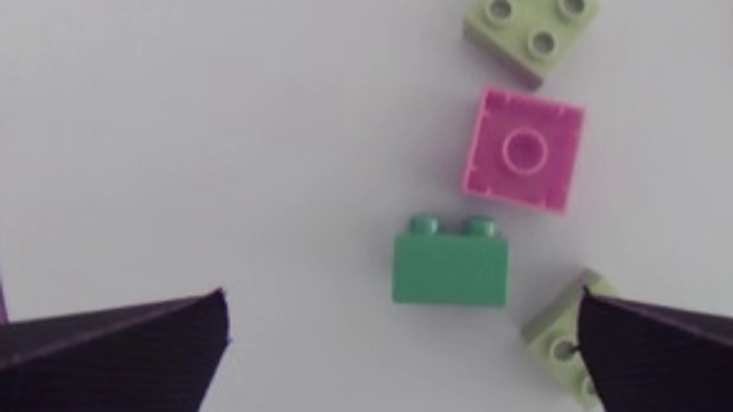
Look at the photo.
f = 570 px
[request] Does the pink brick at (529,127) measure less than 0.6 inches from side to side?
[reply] no
